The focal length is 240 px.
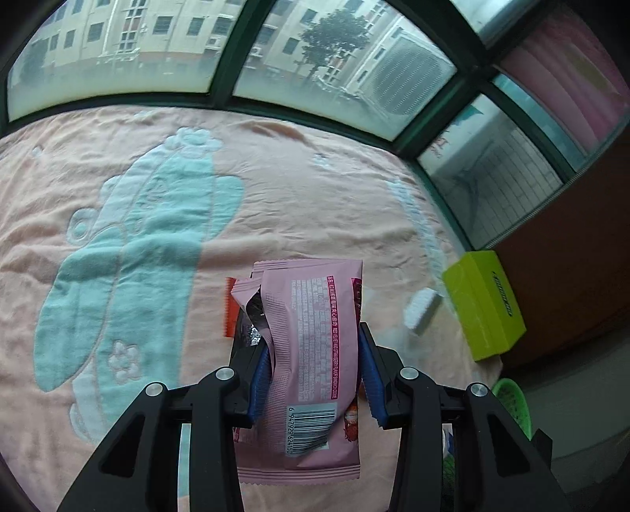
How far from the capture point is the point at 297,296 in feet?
0.35

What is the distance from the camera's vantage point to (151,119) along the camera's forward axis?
30.3cm

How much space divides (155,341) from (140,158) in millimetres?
265

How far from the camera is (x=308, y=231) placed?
345 mm

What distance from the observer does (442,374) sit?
0.33m

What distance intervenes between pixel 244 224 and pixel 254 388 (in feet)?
0.84

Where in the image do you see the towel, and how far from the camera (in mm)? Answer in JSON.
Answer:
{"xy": [117, 276], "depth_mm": 189}

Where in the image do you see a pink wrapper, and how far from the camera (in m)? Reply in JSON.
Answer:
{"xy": [311, 354], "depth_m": 0.095}

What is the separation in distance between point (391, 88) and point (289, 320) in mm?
725

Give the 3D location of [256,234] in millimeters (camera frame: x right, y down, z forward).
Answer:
(-72, -42, 298)

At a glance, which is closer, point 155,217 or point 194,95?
point 155,217

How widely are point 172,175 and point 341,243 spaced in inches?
10.68

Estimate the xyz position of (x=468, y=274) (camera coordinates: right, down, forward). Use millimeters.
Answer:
(303, 13, 408)

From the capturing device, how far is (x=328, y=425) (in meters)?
0.09

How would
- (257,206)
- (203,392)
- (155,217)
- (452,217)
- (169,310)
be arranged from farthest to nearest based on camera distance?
(452,217), (257,206), (155,217), (169,310), (203,392)

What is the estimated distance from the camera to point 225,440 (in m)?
0.05

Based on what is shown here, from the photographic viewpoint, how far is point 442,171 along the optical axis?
0.90m

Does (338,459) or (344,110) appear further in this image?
(344,110)

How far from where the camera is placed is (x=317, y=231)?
35.4 cm
